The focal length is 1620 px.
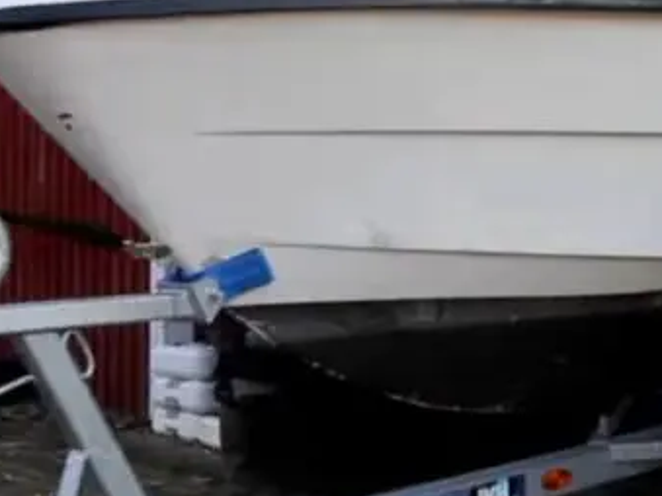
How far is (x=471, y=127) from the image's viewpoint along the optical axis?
362cm

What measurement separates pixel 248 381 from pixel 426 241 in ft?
4.57

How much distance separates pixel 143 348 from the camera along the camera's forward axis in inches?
306

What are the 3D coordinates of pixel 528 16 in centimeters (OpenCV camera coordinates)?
(41, -49, 351)

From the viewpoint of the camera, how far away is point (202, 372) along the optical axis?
6.33 metres

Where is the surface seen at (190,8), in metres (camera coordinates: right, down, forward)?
(-0.31, -0.52, 3.50)

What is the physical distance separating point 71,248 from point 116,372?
753 millimetres

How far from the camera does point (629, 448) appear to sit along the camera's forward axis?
429 centimetres

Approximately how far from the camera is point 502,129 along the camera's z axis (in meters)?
3.63

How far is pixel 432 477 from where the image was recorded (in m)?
5.15

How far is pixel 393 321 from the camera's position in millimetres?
3907

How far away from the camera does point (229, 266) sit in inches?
146

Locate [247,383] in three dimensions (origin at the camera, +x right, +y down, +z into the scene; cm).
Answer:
(-26, 42, 498)

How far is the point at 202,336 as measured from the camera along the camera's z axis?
230 inches
